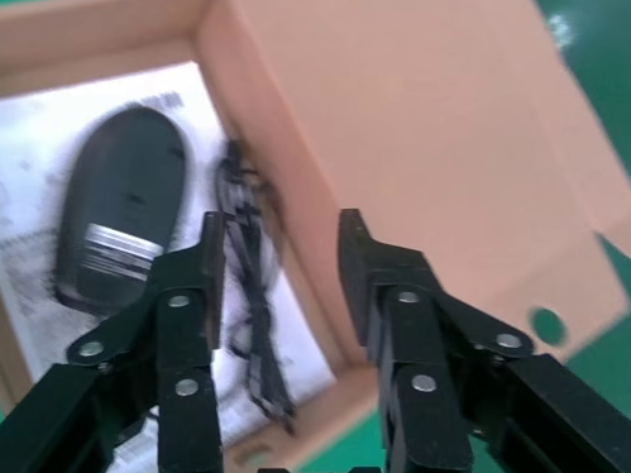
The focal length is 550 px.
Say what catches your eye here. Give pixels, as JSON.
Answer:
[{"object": "mouse", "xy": [120, 210]}]

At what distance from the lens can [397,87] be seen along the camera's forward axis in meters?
0.326

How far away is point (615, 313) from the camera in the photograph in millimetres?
355

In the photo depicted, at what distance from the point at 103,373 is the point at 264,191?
233 mm

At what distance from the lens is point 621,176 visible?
0.392m

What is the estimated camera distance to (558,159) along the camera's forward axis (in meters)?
0.371

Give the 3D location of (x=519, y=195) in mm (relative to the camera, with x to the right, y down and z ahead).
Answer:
(121, -25, 348)

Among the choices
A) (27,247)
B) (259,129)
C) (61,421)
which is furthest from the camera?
(259,129)

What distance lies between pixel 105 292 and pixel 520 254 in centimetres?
23.7

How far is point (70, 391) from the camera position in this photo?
9.0 centimetres

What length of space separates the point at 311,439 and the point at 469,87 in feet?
0.753

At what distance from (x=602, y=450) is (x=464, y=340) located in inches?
1.23

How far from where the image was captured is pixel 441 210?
12.57 inches

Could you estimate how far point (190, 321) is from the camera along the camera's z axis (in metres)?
0.108

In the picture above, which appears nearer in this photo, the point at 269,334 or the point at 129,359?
the point at 129,359

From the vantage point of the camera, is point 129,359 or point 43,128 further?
point 43,128

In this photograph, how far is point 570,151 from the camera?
0.378 m

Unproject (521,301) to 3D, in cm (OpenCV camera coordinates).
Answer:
(11.5, 3.7, 32.8)
